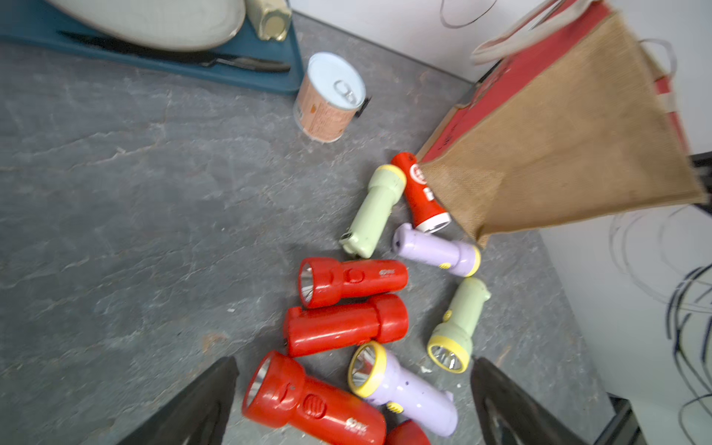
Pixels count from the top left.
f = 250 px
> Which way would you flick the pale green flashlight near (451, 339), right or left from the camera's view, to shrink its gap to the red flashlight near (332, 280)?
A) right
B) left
B
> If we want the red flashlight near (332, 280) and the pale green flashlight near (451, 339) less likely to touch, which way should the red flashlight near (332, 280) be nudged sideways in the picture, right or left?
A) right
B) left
B
